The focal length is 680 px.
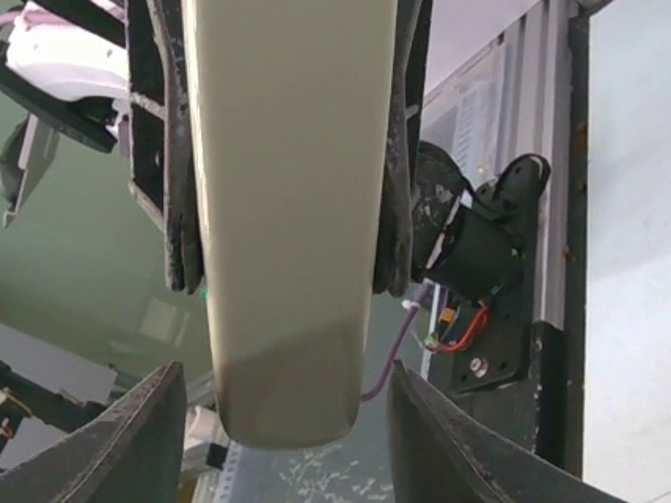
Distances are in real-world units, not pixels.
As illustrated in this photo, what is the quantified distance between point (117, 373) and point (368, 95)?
2209 mm

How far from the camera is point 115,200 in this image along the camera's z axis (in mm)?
1738

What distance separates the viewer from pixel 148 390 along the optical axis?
116mm

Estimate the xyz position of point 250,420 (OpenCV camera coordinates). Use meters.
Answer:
(-0.016, 0.031, 0.123)

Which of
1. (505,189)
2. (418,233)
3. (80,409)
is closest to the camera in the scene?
(418,233)

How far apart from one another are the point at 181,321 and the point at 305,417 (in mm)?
1963

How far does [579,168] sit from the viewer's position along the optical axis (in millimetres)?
545

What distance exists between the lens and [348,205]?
4.04 inches

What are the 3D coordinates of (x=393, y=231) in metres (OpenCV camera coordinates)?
(0.010, -0.003, 0.116)

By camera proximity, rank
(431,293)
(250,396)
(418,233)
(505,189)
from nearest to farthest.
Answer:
(250,396), (418,233), (505,189), (431,293)

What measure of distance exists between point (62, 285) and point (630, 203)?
1787 millimetres

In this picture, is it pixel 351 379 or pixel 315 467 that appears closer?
pixel 351 379

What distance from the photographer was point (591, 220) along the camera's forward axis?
0.496 metres

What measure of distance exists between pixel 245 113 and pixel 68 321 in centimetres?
212.0

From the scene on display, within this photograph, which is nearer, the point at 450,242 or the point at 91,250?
the point at 450,242

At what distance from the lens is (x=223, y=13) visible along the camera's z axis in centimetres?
8.7

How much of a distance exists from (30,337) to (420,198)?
188.2 centimetres

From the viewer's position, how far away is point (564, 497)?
78mm

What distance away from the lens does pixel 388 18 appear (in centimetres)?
9.0

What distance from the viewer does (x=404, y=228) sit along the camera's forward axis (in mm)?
117

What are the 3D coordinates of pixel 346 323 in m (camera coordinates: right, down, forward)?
(0.002, 0.012, 0.114)

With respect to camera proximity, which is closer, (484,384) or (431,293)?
(484,384)

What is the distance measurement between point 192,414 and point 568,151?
2.171 ft
